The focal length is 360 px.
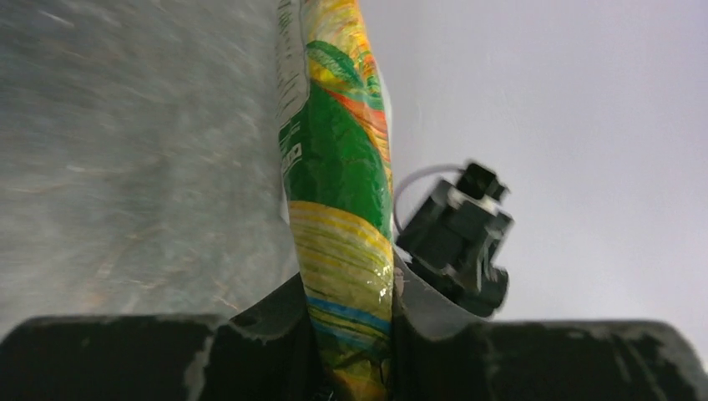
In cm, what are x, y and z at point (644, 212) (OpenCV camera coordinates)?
(56.8, 2.2, 71.2)

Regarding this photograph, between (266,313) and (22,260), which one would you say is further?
(22,260)

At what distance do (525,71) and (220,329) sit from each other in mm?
851

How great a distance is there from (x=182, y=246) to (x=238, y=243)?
0.288 feet

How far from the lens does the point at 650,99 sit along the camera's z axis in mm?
702

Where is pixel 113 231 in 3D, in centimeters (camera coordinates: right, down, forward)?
(-15.2, 1.9, 22.1)

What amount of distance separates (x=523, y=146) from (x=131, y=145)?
0.727 meters

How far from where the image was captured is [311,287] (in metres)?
0.082

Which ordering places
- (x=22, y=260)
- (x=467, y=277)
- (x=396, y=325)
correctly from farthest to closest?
(x=467, y=277), (x=22, y=260), (x=396, y=325)

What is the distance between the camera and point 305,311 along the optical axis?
0.080m

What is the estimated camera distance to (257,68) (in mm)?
386

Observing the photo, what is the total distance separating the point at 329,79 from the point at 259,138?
335 millimetres

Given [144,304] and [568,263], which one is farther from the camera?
[568,263]

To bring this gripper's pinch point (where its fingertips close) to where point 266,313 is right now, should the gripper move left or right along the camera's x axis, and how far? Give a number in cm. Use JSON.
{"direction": "left", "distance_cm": 1.8}

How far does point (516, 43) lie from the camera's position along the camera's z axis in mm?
753

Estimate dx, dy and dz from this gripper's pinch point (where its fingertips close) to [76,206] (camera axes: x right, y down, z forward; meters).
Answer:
(-0.153, -0.016, 0.046)

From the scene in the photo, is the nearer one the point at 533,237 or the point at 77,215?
the point at 77,215

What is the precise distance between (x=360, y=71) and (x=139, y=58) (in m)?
0.210

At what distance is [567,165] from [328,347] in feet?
2.616

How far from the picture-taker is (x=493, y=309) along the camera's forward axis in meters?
0.446

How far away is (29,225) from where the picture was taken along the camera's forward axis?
173mm

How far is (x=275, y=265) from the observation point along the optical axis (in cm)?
46.8

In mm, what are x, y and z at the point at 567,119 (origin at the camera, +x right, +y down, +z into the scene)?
(427, -170, 737)

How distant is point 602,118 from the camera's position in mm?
722

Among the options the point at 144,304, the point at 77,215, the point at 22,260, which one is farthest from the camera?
the point at 144,304

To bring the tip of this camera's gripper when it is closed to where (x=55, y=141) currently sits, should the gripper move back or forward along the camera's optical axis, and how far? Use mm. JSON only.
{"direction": "forward", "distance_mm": 33}

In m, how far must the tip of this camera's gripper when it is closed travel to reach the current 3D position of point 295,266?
0.408
